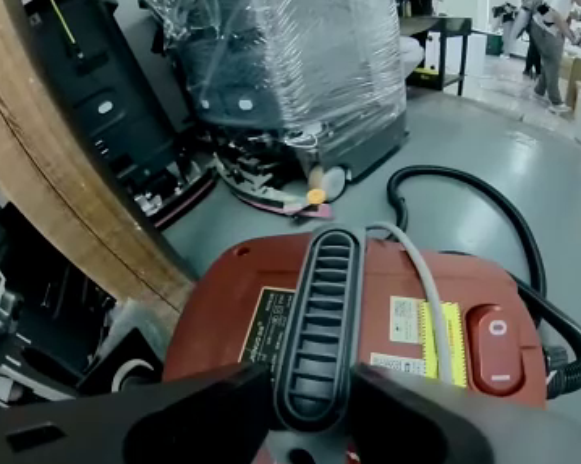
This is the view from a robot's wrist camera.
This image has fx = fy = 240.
**Question:** Please compare the vacuum cleaner at (217, 312) and the spot at (452, 233) and say which is nearer to the camera. Use a full sentence.
**Answer:** From the camera's viewpoint, the closer of the vacuum cleaner at (217, 312) and the spot at (452, 233) is the vacuum cleaner at (217, 312).

**Question:** Which sits closer to the camera, the spot at (178, 71) or the spot at (282, 91), in this frame? Use a full sentence.
**Answer:** Comparing the spot at (178, 71) with the spot at (282, 91), the nearer to the camera is the spot at (282, 91).

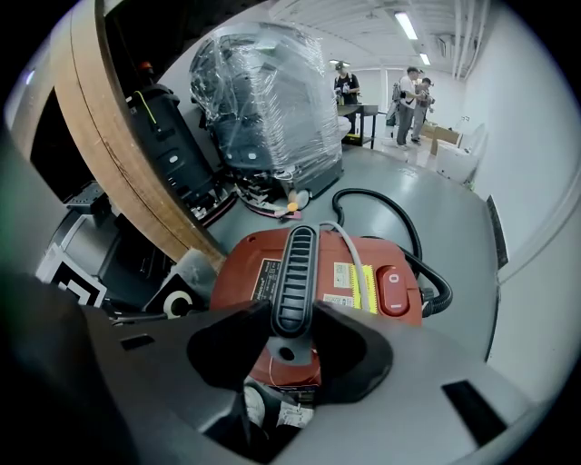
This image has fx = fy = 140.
**Question:** Please compare the spot at (296, 291) and the spot at (172, 219) and say which is nearer to the camera. Use a full sentence.
**Answer:** From the camera's viewpoint, the closer of the spot at (296, 291) and the spot at (172, 219) is the spot at (296, 291).

**Question:** Which sits closer to the camera, the spot at (260, 297) or the spot at (201, 216), in this frame? Use a full sentence.
**Answer:** Comparing the spot at (260, 297) with the spot at (201, 216), the nearer to the camera is the spot at (260, 297).

